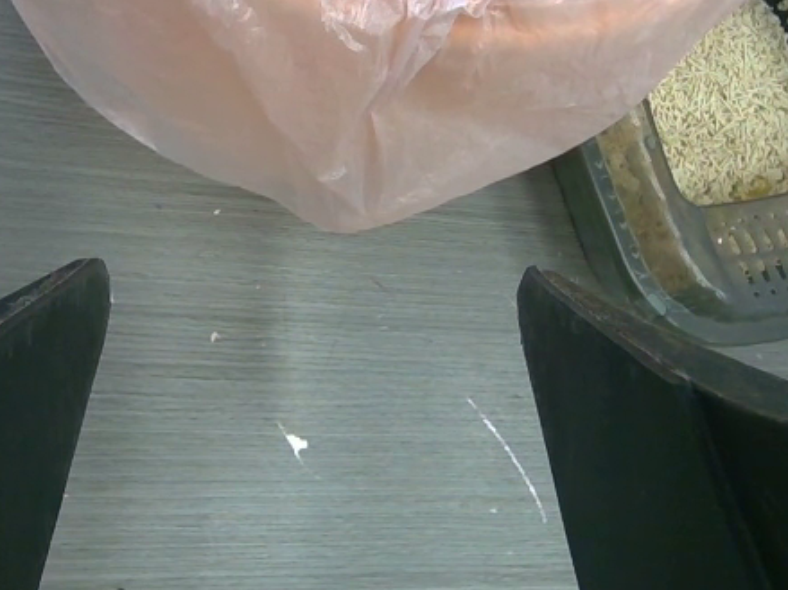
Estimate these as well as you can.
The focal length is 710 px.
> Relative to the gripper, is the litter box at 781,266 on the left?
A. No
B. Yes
A.
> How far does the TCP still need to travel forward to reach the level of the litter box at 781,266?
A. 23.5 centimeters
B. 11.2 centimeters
B.
